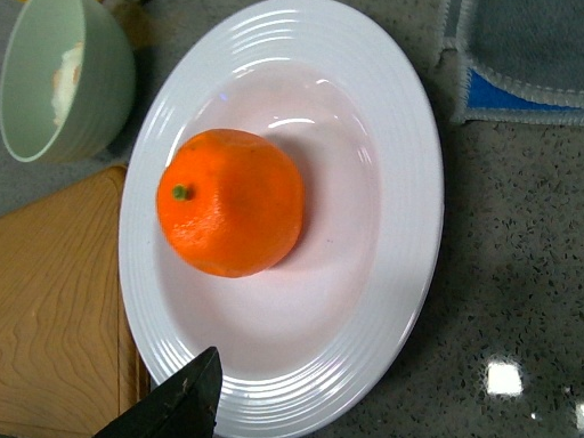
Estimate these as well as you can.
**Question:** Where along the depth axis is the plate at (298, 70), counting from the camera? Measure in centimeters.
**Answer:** 23.8 cm.

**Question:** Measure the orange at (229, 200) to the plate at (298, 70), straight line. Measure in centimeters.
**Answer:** 8.5 cm.

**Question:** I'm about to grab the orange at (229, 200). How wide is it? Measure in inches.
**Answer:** 2.8 in.

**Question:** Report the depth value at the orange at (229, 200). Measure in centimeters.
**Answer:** 20.3 cm.

